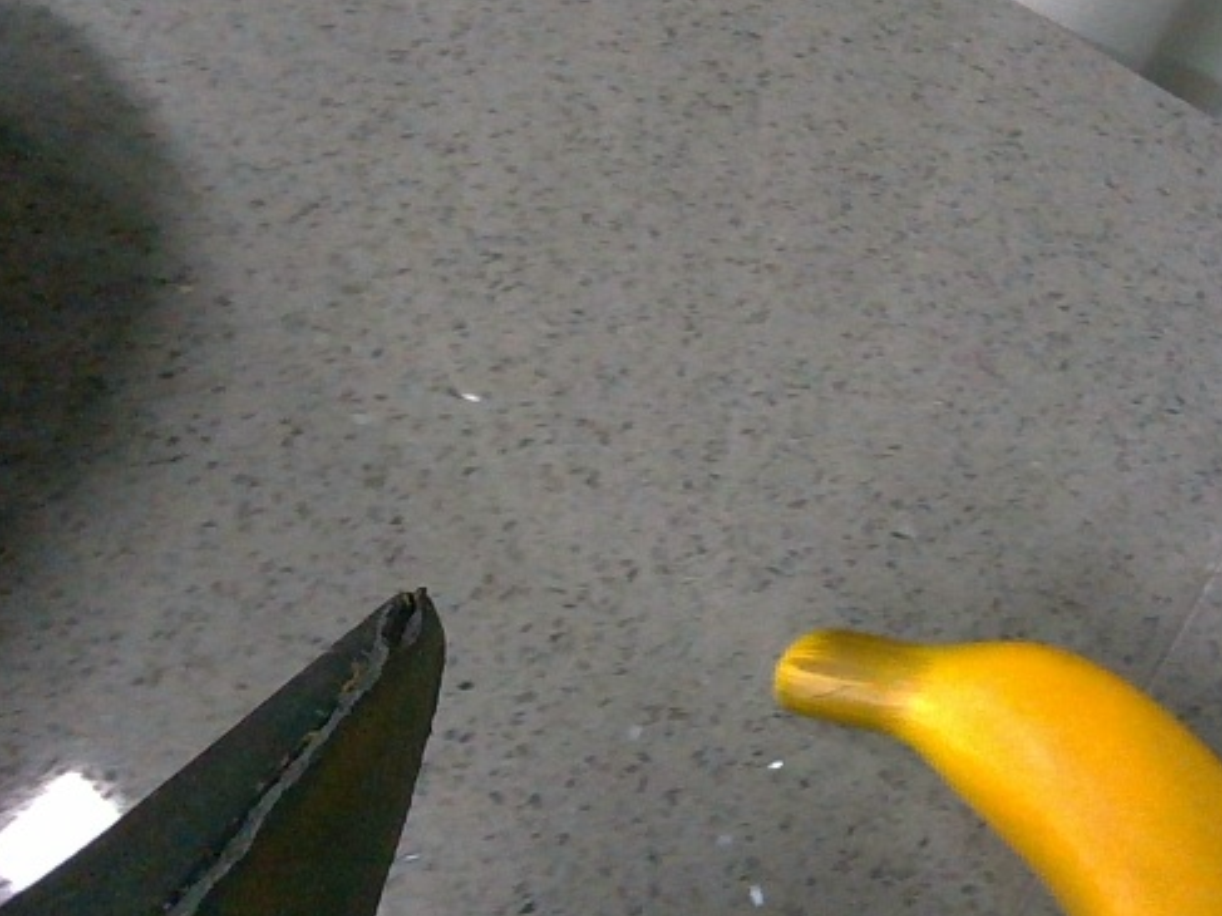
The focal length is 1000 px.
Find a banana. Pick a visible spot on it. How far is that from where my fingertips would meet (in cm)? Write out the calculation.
Where the fingertips would meet: at (812, 610), depth ≈ 10.0 cm
Banana: at (1095, 801), depth ≈ 16.7 cm
Forward = object depth - fingertip depth = 16.7 - 10.0 = 6.7 cm
Right of the fingertips ≈ 5.3 cm
Down from the fingertips ≈ 4.8 cm
Distance = √(forward² + right² + down²) = √(6.7² + 5.3² + 4.8²) = 9.8 cm
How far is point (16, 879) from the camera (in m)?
0.178
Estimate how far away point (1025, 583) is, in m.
0.216
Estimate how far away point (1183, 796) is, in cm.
16.5
